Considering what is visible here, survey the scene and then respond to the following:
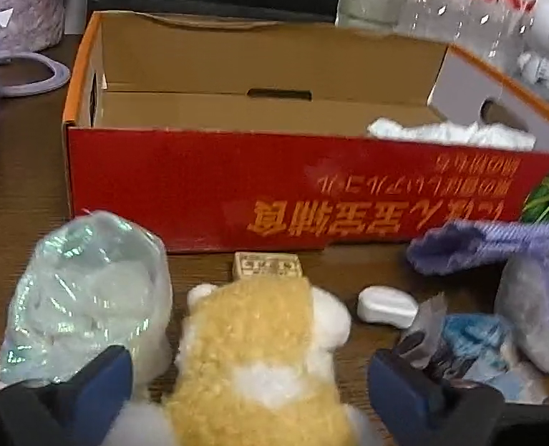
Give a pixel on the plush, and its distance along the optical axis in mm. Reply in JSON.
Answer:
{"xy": [263, 384], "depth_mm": 131}

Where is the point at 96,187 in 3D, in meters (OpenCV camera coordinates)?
(-0.079, -0.016, 0.229)

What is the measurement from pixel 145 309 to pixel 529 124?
1.094ft

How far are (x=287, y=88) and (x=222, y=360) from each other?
1.190 ft

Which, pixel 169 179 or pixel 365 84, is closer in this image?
pixel 169 179

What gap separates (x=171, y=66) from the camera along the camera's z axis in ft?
1.399

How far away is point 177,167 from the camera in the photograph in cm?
23.1

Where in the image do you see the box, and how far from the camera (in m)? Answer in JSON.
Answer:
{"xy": [313, 190], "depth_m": 0.258}

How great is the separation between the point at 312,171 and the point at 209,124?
17.1cm

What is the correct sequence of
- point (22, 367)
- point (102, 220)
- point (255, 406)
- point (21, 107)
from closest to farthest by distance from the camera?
1. point (255, 406)
2. point (22, 367)
3. point (102, 220)
4. point (21, 107)

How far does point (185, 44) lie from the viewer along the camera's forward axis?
16.47 inches

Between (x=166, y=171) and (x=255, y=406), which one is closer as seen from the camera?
(x=255, y=406)

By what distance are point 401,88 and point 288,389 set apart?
1.359ft

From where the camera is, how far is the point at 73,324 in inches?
6.38

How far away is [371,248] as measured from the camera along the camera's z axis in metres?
0.295

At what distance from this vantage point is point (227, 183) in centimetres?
24.4

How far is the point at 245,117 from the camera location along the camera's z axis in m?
0.419

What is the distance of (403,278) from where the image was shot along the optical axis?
277 millimetres

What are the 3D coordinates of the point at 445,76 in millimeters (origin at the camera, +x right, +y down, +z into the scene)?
(164, -140, 480)

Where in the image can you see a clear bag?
[88,305]
